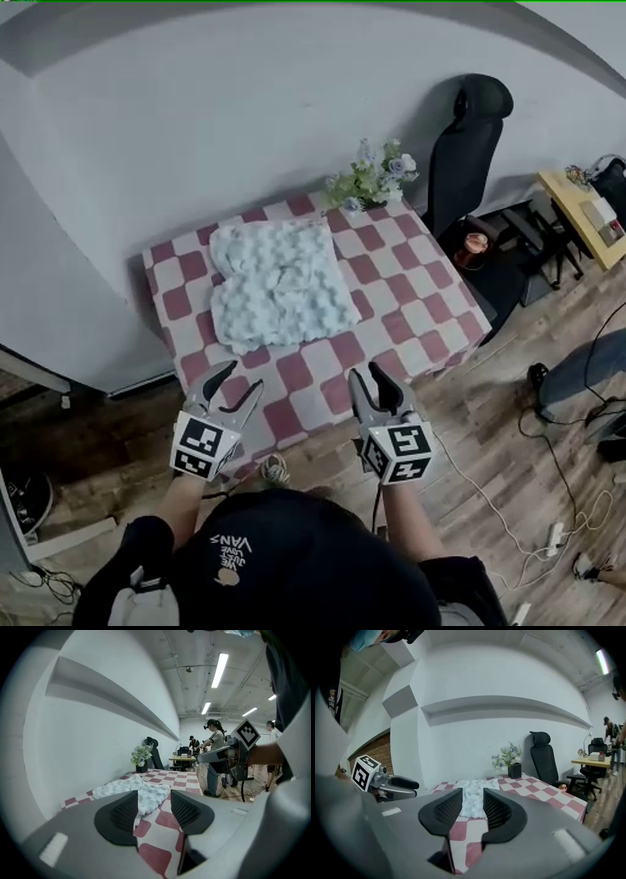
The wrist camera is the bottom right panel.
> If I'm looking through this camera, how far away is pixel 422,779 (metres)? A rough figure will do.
Its depth is about 0.52 m.
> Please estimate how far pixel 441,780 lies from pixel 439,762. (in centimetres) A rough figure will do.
Estimated: 19 cm.
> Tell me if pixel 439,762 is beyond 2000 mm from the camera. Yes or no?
no
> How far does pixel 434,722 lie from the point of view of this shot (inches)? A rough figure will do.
Roughly 27 in from the viewpoint.
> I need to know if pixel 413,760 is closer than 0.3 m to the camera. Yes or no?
no
